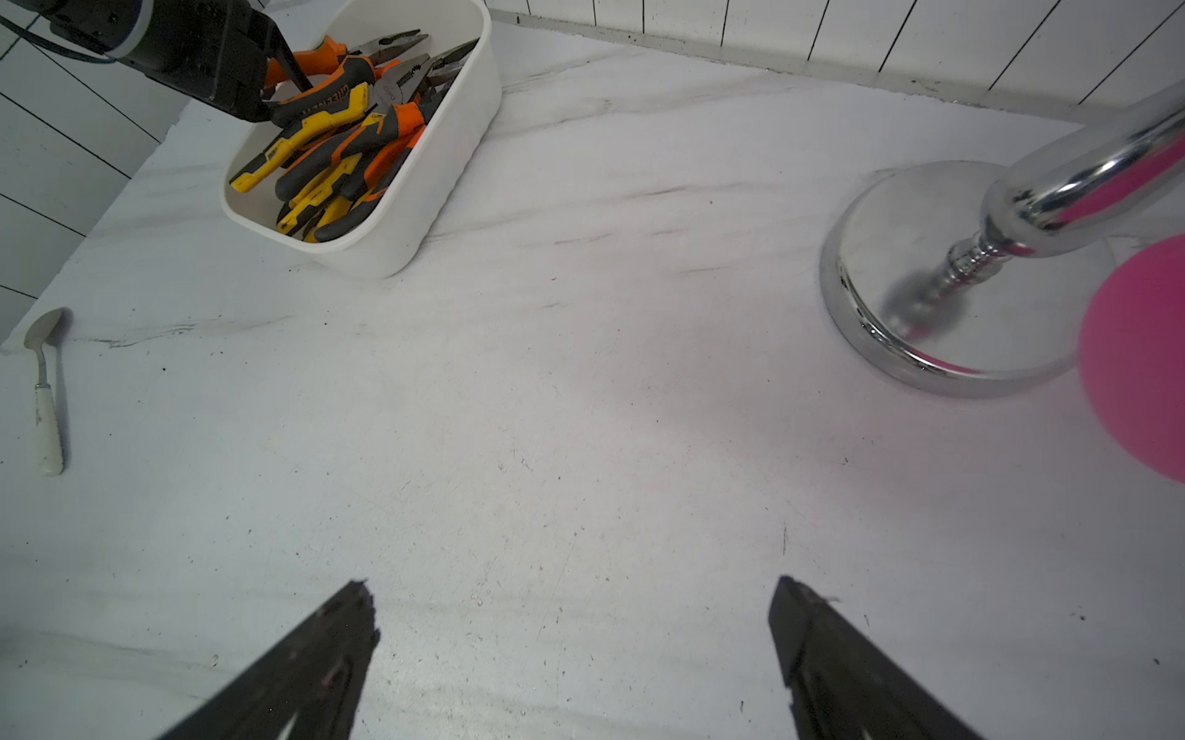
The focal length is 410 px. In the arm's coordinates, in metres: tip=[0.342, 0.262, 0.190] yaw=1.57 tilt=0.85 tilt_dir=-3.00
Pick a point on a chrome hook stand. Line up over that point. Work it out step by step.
Chrome hook stand: at (929, 301)
Spot straight below the gripper: (621, 567)
Error right in the picture ≈ 0.194 m
Error up in the picture ≈ 0.144 m
Picture right, in the arm's axes = (cos(yaw), sin(yaw)) = (cos(1.57), sin(1.57)) = (0.001, 1.000)
Picture up, in the arm's axes = (-sin(yaw), cos(yaw)) = (-1.000, 0.001)
Move = error right * picture right + error up * picture up = 0.194 * (0.001, 1.000) + 0.144 * (-1.000, 0.001) = (-0.144, 0.194) m
Goal = tip + move = (0.342, 0.262) + (-0.144, 0.194) = (0.198, 0.456) m
Distance to move = sqrt((-0.144)^2 + 0.194^2) = 0.242 m
Lined up to begin with (within 0.02 m)? 0.242 >= 0.02, so no
